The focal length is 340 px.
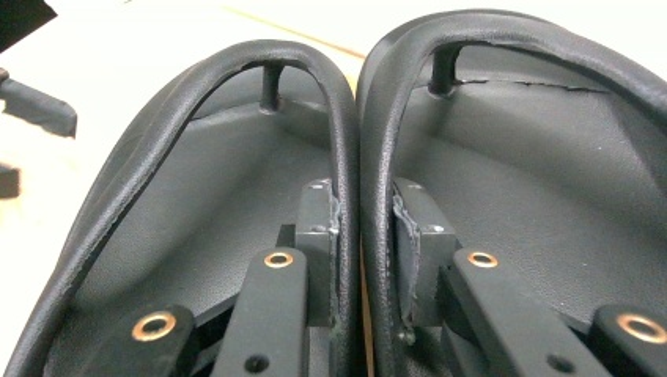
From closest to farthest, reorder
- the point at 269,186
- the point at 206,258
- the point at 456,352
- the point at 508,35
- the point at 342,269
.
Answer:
the point at 456,352
the point at 342,269
the point at 508,35
the point at 206,258
the point at 269,186

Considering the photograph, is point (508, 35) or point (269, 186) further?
point (269, 186)

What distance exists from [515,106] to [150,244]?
18.2 centimetres

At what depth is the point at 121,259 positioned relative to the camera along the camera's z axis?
0.424 ft

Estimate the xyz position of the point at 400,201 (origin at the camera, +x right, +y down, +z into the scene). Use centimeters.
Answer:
(1.7, 0.4, 8.7)

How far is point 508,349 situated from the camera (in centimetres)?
4.9

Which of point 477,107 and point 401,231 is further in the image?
point 477,107

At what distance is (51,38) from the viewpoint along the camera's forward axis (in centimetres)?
36.8

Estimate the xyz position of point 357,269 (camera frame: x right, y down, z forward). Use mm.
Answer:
(6, 21, 86)

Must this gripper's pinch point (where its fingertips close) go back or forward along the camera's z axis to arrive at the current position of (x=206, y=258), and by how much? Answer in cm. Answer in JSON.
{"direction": "forward", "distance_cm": 2.7}

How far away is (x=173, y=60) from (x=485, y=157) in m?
0.276

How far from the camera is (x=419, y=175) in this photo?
151mm

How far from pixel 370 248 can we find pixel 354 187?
0.061 feet

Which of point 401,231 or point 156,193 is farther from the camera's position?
point 156,193

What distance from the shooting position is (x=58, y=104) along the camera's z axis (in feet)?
0.682

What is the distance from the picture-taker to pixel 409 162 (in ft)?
0.521

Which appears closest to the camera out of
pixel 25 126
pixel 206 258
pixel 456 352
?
pixel 456 352

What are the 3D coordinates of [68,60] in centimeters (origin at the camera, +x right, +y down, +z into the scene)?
(-26.3, -12.7, 33.8)

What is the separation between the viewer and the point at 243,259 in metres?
0.141

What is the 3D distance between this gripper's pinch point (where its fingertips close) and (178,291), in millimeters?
76

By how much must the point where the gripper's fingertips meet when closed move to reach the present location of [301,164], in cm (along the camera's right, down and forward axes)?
(-2.4, -1.8, 5.7)

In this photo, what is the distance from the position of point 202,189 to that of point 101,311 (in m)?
0.064

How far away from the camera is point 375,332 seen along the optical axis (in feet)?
0.261

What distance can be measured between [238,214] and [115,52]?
0.924ft

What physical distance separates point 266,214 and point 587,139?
0.158 metres

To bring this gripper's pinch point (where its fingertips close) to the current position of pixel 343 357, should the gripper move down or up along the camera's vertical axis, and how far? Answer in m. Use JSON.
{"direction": "down", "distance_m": 0.032}

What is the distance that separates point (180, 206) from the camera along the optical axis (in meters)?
0.154
